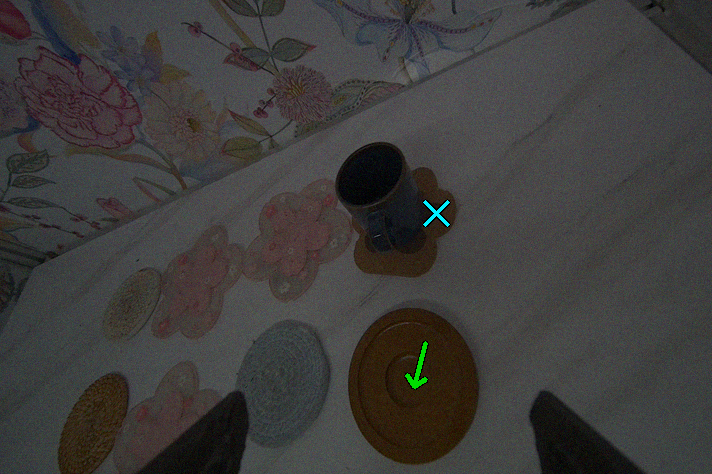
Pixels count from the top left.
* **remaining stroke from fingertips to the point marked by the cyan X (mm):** 215
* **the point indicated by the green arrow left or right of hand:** right
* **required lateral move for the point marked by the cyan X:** right
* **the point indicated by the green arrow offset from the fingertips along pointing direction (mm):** 100
